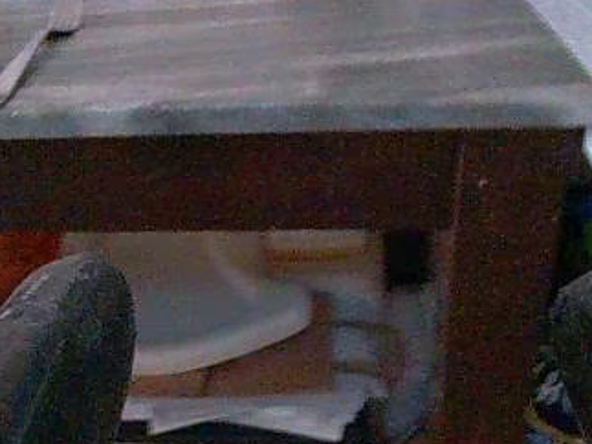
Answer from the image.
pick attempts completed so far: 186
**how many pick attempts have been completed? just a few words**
186 pick attempts

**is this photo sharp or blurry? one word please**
blurry

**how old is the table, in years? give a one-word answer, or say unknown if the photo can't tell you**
unknown

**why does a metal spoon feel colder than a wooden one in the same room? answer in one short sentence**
metal conducts heat away from your hand faster than wood does.

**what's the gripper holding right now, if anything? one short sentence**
it doesn't look like the gripper is holding anything.

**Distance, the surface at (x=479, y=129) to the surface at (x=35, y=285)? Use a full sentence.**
Measured point to point, the surface at (x=479, y=129) and the surface at (x=35, y=285) are 32.5cm apart.

